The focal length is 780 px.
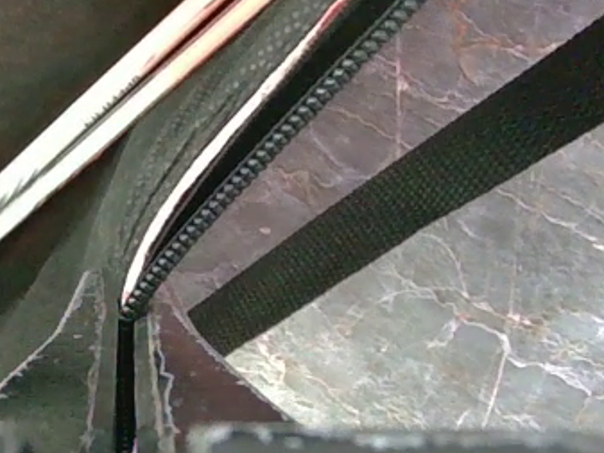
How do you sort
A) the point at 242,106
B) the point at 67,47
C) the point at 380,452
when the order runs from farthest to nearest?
the point at 67,47 → the point at 242,106 → the point at 380,452

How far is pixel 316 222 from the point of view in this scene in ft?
0.909

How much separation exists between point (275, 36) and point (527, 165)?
175mm

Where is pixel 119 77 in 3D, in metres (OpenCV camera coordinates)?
(-0.045, -0.037, 0.186)

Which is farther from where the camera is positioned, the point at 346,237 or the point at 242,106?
the point at 346,237

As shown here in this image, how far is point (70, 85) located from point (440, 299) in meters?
0.144

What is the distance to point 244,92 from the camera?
111mm

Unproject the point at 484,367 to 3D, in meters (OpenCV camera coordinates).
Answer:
(0.057, 0.046, 0.270)

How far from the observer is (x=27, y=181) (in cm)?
19.6

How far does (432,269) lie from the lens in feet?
0.899

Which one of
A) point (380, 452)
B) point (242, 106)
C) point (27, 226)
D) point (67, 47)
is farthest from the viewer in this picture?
point (27, 226)

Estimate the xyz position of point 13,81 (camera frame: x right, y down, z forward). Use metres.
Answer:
(-0.073, -0.037, 0.185)

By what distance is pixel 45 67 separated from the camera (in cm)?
18.7

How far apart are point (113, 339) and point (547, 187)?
196 mm

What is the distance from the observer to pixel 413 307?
27.5 centimetres

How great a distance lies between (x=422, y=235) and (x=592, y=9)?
0.090m

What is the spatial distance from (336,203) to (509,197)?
5.6 cm

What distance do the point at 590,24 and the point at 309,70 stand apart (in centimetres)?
17.9

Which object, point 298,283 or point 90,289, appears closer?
point 90,289

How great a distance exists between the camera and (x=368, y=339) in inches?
10.88

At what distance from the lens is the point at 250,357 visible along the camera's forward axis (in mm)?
283

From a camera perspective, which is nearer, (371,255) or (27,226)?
(27,226)

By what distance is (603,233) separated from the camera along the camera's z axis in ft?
0.876
